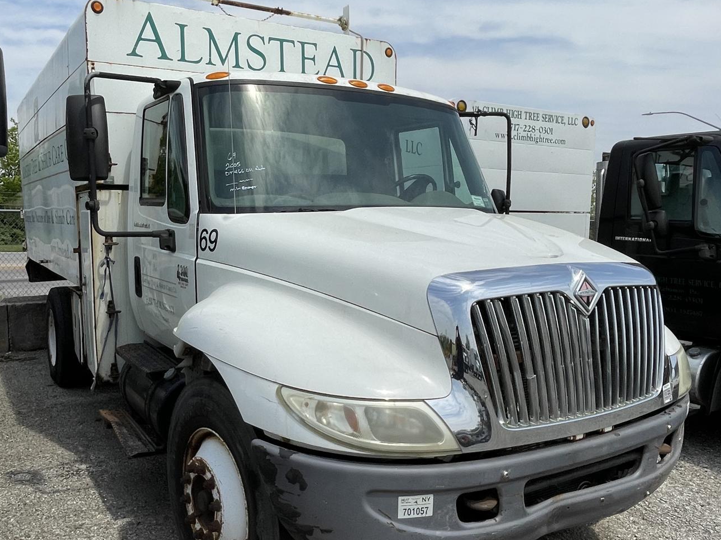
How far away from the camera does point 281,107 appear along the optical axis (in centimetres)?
357

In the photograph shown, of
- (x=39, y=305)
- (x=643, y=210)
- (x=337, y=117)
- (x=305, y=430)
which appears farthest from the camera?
(x=39, y=305)

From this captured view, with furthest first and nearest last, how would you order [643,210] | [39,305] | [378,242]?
1. [39,305]
2. [643,210]
3. [378,242]

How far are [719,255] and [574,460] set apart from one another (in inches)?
132

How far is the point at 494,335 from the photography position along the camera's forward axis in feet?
8.18

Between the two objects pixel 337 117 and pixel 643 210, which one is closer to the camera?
pixel 337 117

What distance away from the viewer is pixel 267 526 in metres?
2.55

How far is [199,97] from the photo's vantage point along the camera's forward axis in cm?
361

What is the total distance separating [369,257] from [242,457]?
36.0 inches

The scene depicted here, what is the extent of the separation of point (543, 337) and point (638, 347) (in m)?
0.58

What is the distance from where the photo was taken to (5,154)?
7.98 ft

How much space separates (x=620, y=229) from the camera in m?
6.08

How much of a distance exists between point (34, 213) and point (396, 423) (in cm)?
666

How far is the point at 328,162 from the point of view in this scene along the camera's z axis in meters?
3.60

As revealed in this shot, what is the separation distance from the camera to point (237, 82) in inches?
141

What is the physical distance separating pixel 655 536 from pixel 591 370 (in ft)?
5.47

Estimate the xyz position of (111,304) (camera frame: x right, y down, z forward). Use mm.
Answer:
(-1746, 244, 4756)

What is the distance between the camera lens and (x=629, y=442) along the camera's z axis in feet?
9.14

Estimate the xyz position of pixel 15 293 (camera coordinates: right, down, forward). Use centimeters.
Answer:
(-540, 37, 1050)

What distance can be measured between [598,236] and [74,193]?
4361 millimetres

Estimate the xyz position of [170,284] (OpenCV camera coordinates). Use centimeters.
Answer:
(-108, 8, 388)

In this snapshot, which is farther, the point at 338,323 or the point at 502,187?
the point at 502,187
